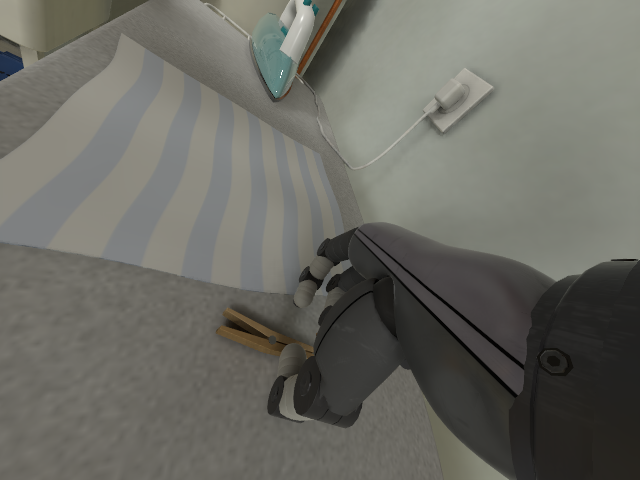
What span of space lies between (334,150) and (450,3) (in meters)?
0.382

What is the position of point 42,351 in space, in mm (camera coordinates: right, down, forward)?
(-121, 49, 99)

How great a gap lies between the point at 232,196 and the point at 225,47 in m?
0.387

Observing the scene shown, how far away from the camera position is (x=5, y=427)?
8.4cm

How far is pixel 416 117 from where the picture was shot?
0.452 meters

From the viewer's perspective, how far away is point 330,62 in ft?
2.914

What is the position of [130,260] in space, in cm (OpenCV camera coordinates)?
(-11.5, 1.2, 13.7)

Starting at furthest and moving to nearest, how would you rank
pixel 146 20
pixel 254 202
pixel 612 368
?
pixel 146 20
pixel 254 202
pixel 612 368

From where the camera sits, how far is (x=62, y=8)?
1.922 ft

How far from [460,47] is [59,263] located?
24.13 inches

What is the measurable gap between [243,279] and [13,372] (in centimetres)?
10.9

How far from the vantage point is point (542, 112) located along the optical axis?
28.7 centimetres

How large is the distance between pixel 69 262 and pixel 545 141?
45.5 centimetres

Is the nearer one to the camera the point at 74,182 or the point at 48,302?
the point at 48,302

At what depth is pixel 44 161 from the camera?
0.452ft

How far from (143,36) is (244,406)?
1.358 feet

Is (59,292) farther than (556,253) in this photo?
No

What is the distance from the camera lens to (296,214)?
269 mm

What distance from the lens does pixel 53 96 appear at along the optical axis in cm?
16.5

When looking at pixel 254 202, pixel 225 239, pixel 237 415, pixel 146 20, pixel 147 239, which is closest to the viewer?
pixel 237 415

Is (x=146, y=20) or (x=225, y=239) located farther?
(x=146, y=20)

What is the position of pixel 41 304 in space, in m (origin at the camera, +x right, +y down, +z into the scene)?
(-0.130, 0.030, 0.106)

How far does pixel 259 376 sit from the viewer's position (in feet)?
0.482
